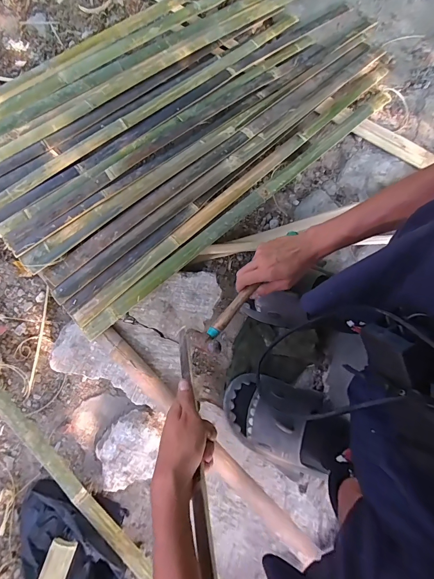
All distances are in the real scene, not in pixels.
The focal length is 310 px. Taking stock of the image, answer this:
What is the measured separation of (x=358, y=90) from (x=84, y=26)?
28.45 inches

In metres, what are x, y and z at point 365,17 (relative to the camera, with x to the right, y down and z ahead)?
(0.407, -0.753, 0.783)

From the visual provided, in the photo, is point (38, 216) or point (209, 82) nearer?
point (38, 216)

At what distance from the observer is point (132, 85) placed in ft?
2.03

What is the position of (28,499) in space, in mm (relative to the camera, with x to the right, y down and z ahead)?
(-336, 356, 589)

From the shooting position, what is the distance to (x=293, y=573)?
1.397 feet

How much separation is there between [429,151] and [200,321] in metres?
0.67

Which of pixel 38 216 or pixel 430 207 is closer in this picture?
pixel 430 207

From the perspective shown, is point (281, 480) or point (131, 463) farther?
point (281, 480)

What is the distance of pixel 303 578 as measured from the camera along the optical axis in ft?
1.39

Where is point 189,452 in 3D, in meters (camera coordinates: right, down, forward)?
(-0.038, 0.183, 0.407)

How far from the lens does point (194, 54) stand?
0.66 meters

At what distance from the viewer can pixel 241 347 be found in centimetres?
68.1

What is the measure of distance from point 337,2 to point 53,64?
30.51 inches

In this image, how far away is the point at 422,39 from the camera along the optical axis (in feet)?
2.54

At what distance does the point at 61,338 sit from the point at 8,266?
20.0 cm

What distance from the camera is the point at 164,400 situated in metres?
0.57

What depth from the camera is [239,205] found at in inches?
24.68

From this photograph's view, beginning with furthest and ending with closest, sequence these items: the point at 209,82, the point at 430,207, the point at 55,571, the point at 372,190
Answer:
the point at 372,190, the point at 209,82, the point at 55,571, the point at 430,207

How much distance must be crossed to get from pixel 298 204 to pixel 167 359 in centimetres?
43.8

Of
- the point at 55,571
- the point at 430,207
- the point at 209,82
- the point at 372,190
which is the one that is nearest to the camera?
the point at 430,207

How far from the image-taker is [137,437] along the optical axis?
23.41 inches

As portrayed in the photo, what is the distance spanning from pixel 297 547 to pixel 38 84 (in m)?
1.00
